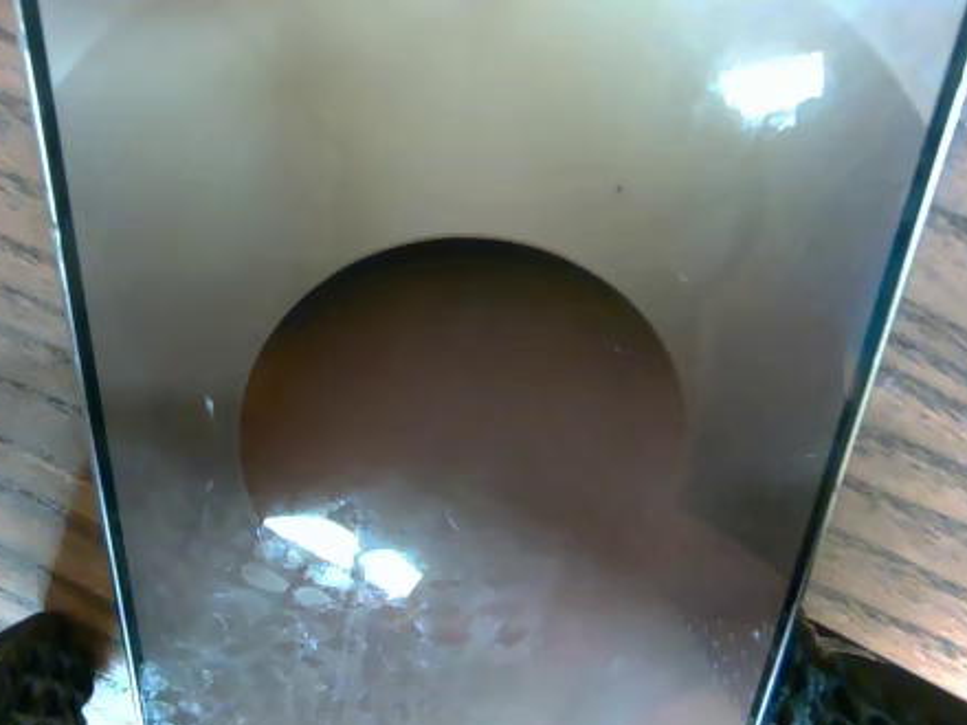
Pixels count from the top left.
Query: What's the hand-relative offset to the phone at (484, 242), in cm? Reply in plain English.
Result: The hand-frame displacement from the fingertips to the phone is 0.7 cm to the right, 5.4 cm up and 0.3 cm forward.
